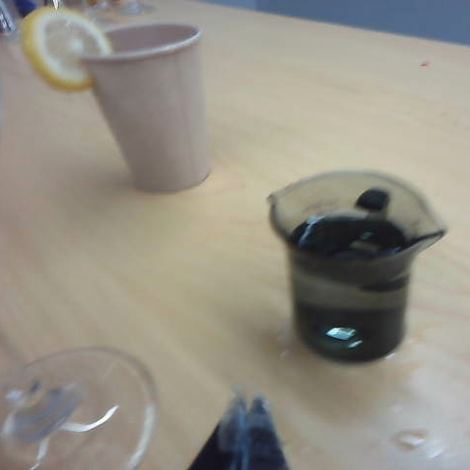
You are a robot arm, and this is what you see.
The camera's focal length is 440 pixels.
Suppose a radar at the camera lens pinged once. Would the echo off the paper cup at pixel (159, 109) arrive before the echo off the coconut rum at pixel (349, 313)?
(A) yes (B) no

(B)

To focus on the coconut rum at pixel (349, 313) instead of the paper cup at pixel (159, 109), should a photographer set the lens farther or nearer?
(A) nearer (B) farther

(A)

Would the left-right distance between the paper cup at pixel (159, 109) and the coconut rum at pixel (349, 313) start shrinking if the paper cup at pixel (159, 109) rolled toward the left of the picture?
(A) yes (B) no

(B)

With y measured upward from the image's bottom edge, is the y of the paper cup at pixel (159, 109) greater than the y of the coconut rum at pixel (349, 313)?
(A) yes (B) no

(A)

Going sideways from the right border of the picture to the paper cup at pixel (159, 109), would the path cross the coconut rum at pixel (349, 313)'s horizontal position?
(A) no (B) yes

(B)

